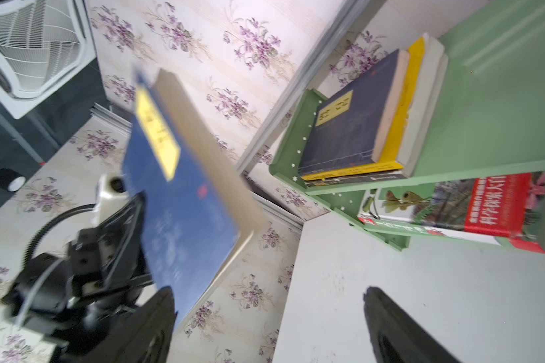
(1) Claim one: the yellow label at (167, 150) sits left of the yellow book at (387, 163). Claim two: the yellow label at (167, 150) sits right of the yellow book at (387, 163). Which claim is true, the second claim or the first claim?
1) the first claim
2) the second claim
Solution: 1) the first claim
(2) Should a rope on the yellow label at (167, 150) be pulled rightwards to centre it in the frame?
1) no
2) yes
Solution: 2) yes
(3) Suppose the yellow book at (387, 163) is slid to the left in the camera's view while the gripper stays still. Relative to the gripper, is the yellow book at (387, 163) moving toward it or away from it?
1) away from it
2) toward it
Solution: 2) toward it
